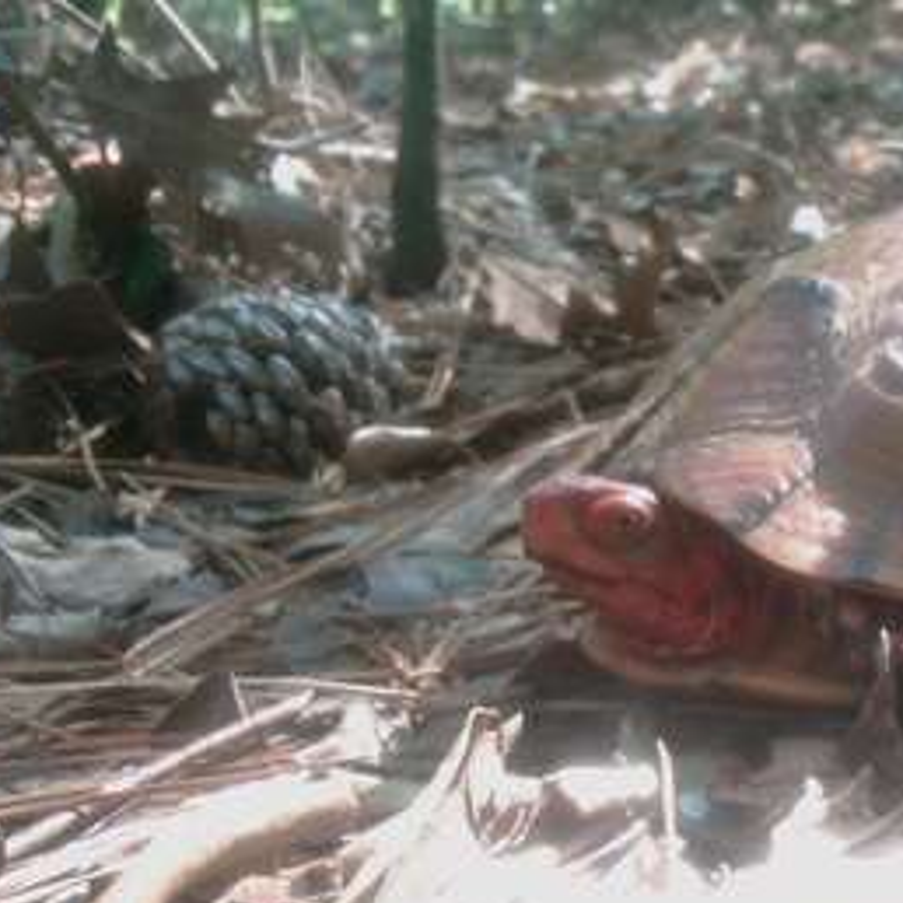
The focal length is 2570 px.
1. Is the pine cone at pixel (278,376) more in the foreground than the spot at pixel (173,876)? Return a boolean.
False
2. Given 1000 mm, is the spot at pixel (876,642) nearer the camera than that? Return a boolean.
True
3. Estimate the camera's range to the spot at pixel (813,337).
It's roughly 522 mm from the lens.
